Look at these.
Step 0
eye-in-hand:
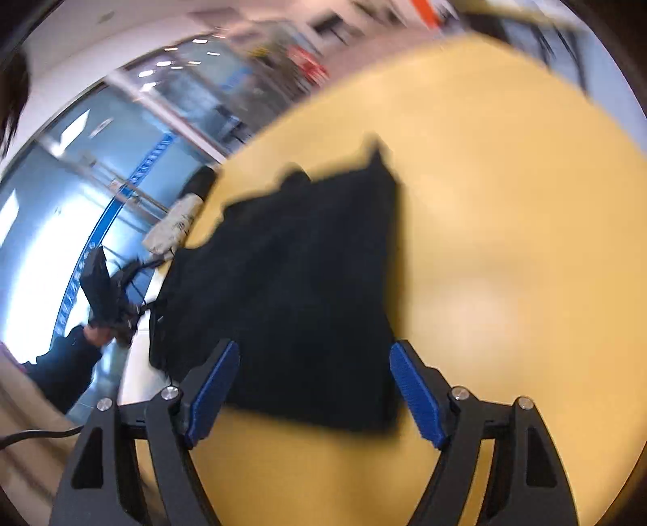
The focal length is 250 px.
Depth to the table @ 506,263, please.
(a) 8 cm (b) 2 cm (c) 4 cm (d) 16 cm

(d)

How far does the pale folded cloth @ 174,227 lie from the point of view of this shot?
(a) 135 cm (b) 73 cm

(b)

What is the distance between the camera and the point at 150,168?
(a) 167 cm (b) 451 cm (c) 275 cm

(a)

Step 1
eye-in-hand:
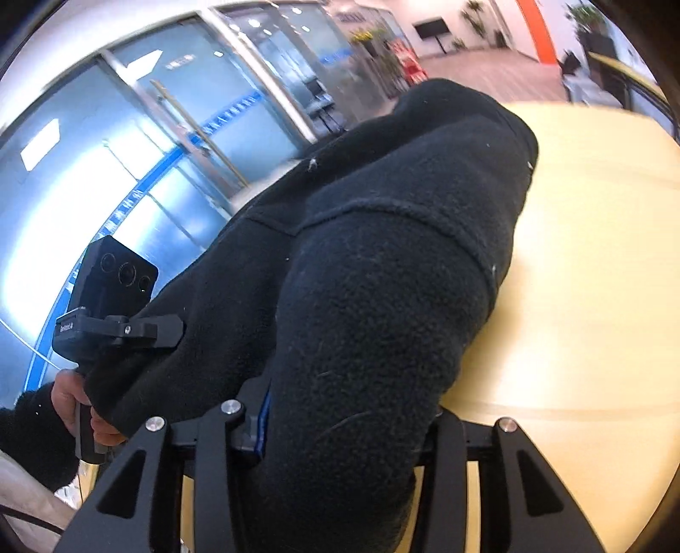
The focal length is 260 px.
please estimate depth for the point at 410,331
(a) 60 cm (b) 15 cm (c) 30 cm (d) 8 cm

(d)

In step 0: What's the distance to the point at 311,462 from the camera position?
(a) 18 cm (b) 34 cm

(a)

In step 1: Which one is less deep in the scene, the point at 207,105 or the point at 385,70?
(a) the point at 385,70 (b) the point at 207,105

(b)

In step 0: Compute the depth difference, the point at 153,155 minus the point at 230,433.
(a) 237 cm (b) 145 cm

(b)

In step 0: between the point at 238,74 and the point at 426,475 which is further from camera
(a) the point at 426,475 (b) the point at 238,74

(b)

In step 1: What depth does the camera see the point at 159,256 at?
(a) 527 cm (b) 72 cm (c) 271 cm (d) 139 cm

(d)

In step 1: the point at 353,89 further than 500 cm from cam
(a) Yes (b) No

(b)

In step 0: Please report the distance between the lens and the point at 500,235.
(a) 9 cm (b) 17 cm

(b)

